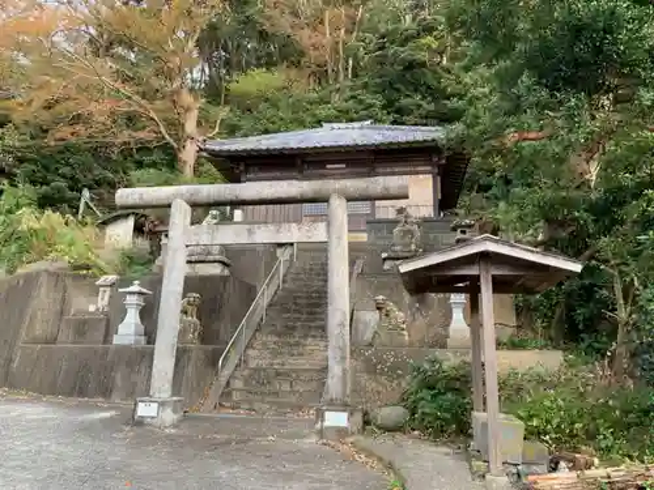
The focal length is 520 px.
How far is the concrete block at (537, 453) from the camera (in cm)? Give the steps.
Opposite edges: (522, 452), (549, 452)
Real size ~ 24.2 cm
Size in the image = 549 - 522 = 27 px
Distance = focal length * real size / size in the image = 520 * 24.2 / 27 = 466.1 cm
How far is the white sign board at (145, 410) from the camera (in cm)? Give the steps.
Opposite edges: (135, 409), (158, 409)
Real size ~ 32.7 cm
Size in the image = 158 - 135 = 23 px
Distance = focal length * real size / size in the image = 520 * 32.7 / 23 = 739.3 cm
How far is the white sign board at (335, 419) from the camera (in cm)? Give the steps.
Opposite edges: (323, 419), (348, 419)
Real size ~ 32.2 cm
Size in the image = 348 - 323 = 25 px
Distance = focal length * real size / size in the image = 520 * 32.2 / 25 = 669.8 cm
